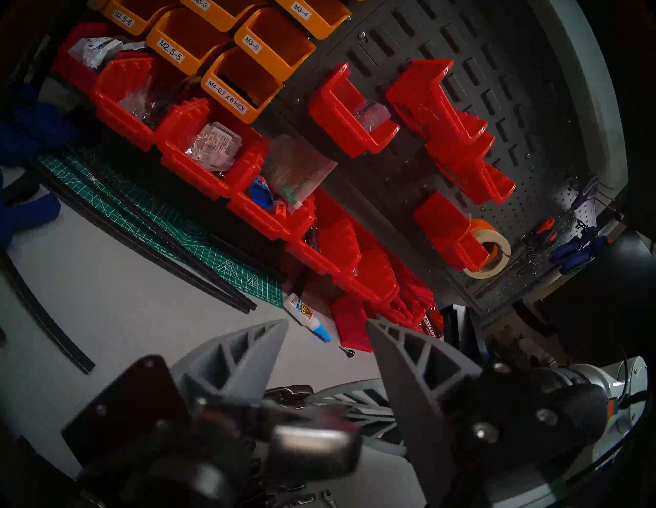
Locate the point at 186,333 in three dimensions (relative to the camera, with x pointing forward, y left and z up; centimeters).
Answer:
(26.5, 15.8, -8.9)

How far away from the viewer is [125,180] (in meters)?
0.324

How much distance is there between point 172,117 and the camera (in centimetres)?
24.7

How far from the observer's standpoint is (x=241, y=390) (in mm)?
79

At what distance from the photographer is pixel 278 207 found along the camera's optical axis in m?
0.368

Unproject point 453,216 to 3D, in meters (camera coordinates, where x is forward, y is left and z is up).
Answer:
(0.449, -0.235, 0.071)

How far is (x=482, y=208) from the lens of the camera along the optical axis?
572mm

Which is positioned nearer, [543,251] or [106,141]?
[106,141]

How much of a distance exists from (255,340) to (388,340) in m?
0.054

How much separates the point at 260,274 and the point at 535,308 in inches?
39.85

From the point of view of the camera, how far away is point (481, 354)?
141 mm

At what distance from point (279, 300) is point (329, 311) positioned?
138 mm

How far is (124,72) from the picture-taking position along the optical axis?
225 millimetres

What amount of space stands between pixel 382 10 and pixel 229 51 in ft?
0.814

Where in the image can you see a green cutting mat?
(177,231)

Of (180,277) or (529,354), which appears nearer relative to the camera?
(180,277)

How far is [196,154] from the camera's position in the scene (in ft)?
1.073

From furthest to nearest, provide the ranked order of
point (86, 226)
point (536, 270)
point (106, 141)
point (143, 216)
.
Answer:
point (536, 270) > point (106, 141) > point (143, 216) > point (86, 226)
